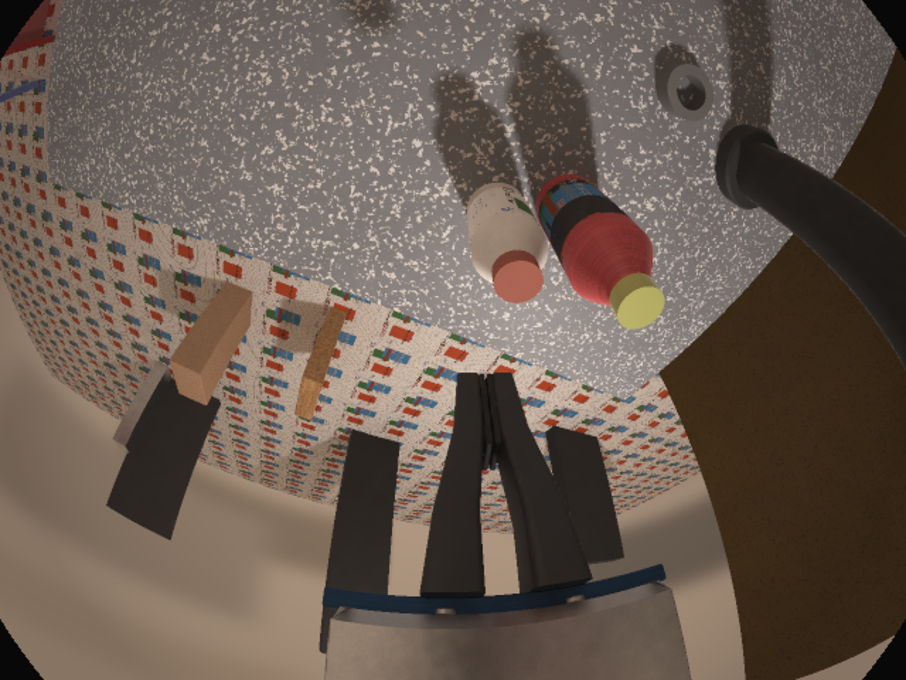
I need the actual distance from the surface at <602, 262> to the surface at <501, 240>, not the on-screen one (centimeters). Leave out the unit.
6.2
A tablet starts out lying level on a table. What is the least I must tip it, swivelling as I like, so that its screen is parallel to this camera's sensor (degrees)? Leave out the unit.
44
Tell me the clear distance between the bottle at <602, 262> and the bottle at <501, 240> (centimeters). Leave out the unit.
0.8
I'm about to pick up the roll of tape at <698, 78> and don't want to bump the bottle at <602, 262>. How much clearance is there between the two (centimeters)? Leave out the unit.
10.2
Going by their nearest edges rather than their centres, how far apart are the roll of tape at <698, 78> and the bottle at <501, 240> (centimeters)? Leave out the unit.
15.6
